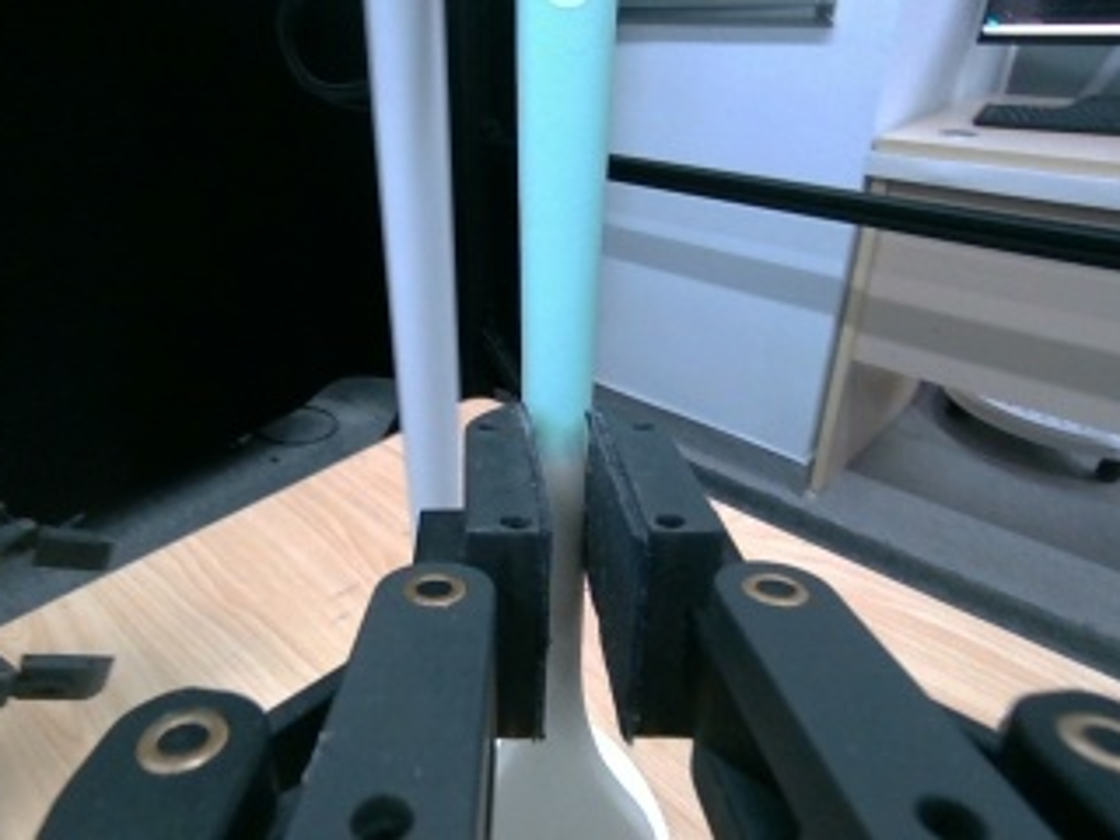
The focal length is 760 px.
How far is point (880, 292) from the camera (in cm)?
137.4
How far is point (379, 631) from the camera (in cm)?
6.4
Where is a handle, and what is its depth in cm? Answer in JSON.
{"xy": [565, 225], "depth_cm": 8.6}
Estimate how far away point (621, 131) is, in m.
1.582
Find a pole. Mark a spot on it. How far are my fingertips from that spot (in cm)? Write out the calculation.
Where the fingertips would meet: pixel (552, 463), depth ≈ 11.2 cm
Pole: pixel (411, 246), depth ≈ 21.2 cm
Ahead = object depth - fingertip depth = 21.2 - 11.2 = 10.0 cm
Right of the fingertips ≈ -3.1 cm
Down from the fingertips ≈ -5.5 cm
Total distance = sqrt(ahead^2 + right^2 + down^2) = sqrt(10.0^2 + (-3.1)^2 + (-5.5)^2) = 11.8 cm
